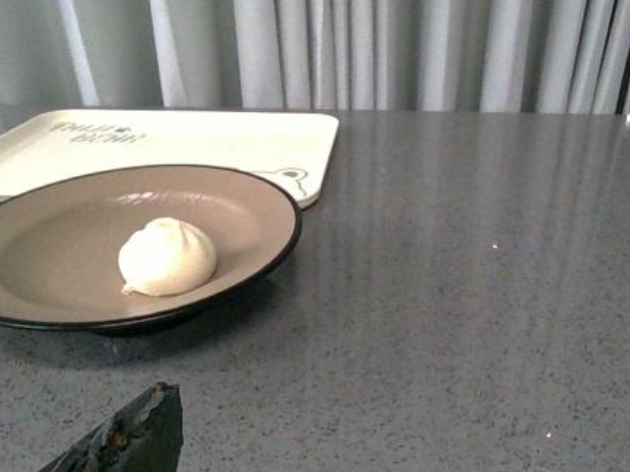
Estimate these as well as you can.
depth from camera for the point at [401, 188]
22.4 in
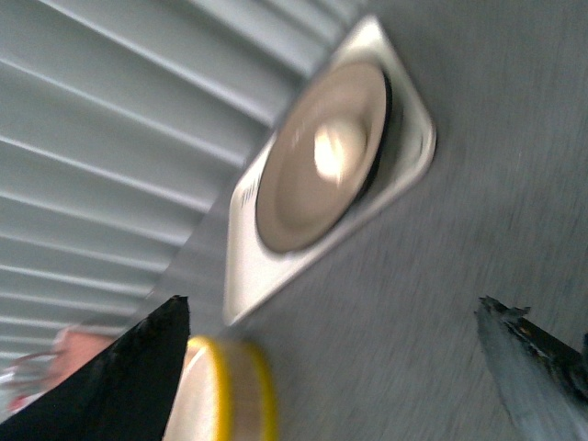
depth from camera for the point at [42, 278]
37.5 in
